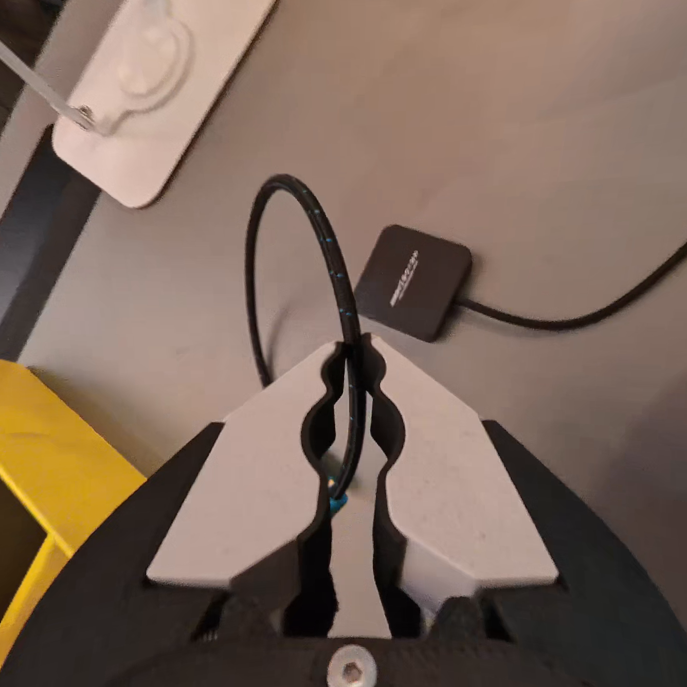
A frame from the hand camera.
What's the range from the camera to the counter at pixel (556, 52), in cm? 27.1
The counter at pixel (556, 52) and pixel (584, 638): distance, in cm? 32.3
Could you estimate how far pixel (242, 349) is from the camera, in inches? 12.2
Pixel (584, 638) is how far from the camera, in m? 0.051
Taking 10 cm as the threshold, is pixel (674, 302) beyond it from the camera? yes
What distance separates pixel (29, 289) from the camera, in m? 0.412
